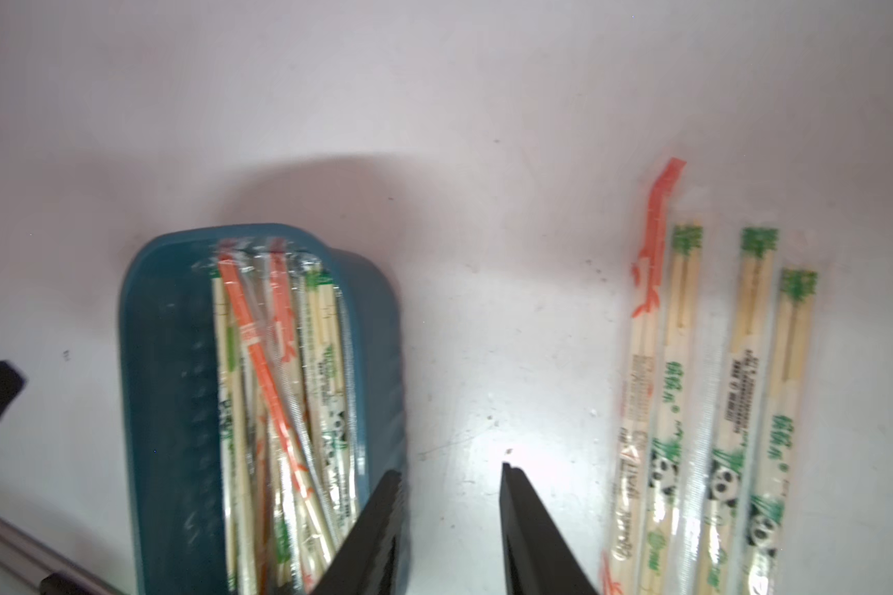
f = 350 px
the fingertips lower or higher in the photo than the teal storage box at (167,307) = lower
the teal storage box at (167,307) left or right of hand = left
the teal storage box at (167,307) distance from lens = 22 cm
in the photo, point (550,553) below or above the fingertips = below
